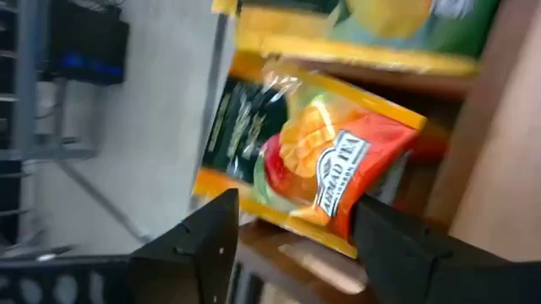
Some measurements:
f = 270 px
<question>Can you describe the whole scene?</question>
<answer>Two dark gripper fingers are at the bottom of the view, around a shiny packet printed with fruit. More colourful packaging sits behind and above it on a brown wooden shelf or box. To the left is a blurry pale floor with some dark equipment.</answer>
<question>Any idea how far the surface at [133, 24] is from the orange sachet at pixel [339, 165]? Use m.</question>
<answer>2.35 m</answer>
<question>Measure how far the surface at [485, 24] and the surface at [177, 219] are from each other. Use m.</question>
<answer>1.74 m</answer>
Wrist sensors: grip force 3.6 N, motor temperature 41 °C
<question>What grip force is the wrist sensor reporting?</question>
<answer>The grip force is 3.6 N.</answer>
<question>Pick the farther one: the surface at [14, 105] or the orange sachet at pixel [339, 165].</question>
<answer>the surface at [14, 105]</answer>
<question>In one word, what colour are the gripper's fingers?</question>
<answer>Black</answer>
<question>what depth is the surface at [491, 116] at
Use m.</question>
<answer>0.12 m</answer>
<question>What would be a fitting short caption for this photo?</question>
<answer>Gripper reaching for a mango-printed packet</answer>
